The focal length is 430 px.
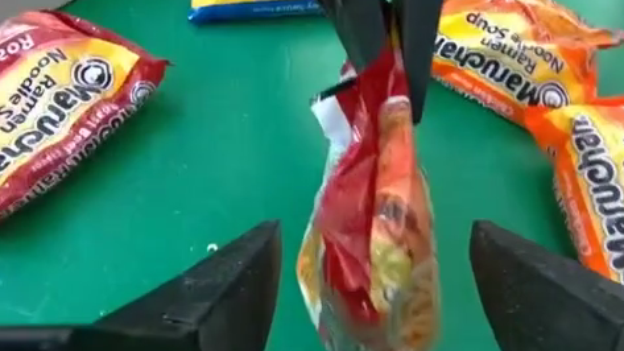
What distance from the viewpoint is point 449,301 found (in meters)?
0.201

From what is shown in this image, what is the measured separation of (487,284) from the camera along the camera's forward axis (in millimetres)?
94

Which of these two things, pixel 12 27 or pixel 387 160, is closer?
pixel 387 160

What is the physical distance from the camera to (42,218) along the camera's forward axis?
0.225 metres

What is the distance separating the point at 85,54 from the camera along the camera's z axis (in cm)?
24.7

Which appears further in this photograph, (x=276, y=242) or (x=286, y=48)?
(x=286, y=48)

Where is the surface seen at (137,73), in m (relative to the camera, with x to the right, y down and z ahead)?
(-0.099, -0.059, 0.249)

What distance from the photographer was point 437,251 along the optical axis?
216 mm

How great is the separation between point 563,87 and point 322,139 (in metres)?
0.149

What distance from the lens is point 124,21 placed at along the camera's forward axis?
31.4 cm

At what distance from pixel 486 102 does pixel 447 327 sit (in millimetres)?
145

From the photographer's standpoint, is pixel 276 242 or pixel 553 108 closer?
pixel 276 242

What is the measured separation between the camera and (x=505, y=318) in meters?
0.086

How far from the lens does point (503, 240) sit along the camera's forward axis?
89 millimetres

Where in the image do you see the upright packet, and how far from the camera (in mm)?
(375,234), 94 mm

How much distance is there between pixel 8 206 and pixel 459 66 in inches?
10.07

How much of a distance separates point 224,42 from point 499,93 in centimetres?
18.8

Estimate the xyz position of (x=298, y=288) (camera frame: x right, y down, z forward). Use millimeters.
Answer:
(-6, 53, 204)
